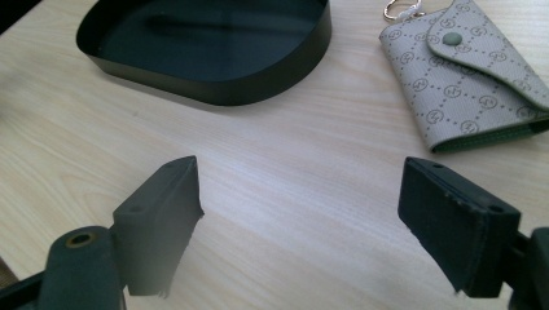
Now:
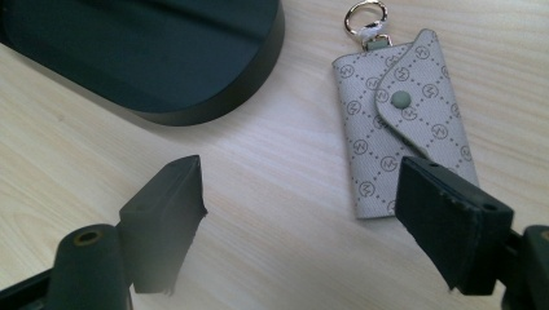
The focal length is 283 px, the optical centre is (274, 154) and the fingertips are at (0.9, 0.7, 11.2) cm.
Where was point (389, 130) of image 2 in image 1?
[446, 66]
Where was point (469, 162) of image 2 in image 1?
[536, 77]
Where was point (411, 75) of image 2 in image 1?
[456, 23]
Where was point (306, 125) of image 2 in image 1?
[361, 89]
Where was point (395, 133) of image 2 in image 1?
[453, 65]
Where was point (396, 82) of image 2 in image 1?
[444, 29]
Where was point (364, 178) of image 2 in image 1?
[430, 108]
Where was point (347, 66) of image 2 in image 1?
[395, 31]
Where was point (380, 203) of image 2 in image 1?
[451, 125]
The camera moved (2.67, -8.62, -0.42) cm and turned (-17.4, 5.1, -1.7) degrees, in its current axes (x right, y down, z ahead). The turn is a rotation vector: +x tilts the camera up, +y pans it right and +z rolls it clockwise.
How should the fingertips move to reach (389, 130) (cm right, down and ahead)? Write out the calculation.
Same point in image 1: (446, 66)
Lens distortion: small
Without the rotation = (446, 66) rotated by (17.4, -5.1, 1.7) degrees = (440, -28)
Parallax in y = -28 − 130 = -158 px
Pixels from centre = -28 − 154 = -182 px
Depth = (focal length × move down − pixels from centre × move ahead) ÷ parallax = (283 × (-8.62) − (-182) × (-0.42)) ÷ (-158) = (-2439.46 − 76.44) ÷ (-158) = -2515.9 ÷ (-158) = 15.9 cm
Right of the camera = (x − centre x) × depth ÷ focal length = (389 − 274) × 15.9 ÷ 283 = 6.5 cm
Down from the camera = (y − centre y) × depth ÷ focal length = (130 − 154) × 15.9 ÷ 283 = -1.3 cm
From the fingertips = (right, down, depth) − fingertips = (6.5, -1.3, 15.9) − (0.9, 0.7, 11.2) = (5.6, -2.0, 4.7) cm
Between the fingers? no
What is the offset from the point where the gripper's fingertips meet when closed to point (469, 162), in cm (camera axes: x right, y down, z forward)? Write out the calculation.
Same point in image 1: (536, 77)
Lens distortion: small
Without the rotation = (536, 77) rotated by (17.4, -5.1, 1.7) degrees = (526, -8)
Parallax in y = -8 − 162 = -170 px
Pixels from centre = -8 − 154 = -162 px
Depth = (focal length × move down − pixels from centre × move ahead) ÷ parallax = (283 × (-8.62) − (-162) × (-0.42)) ÷ (-170) = (-2439.46 − 68.04) ÷ (-170) = -2507.5 ÷ (-170) = 14.8 cm
Right of the camera = (x − centre x) × depth ÷ focal length = (469 − 274) × 14.8 ÷ 283 = 10.2 cm
Down from the camera = (y − centre y) × depth ÷ focal length = (162 − 154) × 14.8 ÷ 283 = 0.4 cm
From the fingertips = (right, down, depth) − fingertips = (10.2, 0.4, 14.8) − (0.9, 0.7, 11.2) = (9.3, -0.3, 3.6) cm
Between the fingers? no
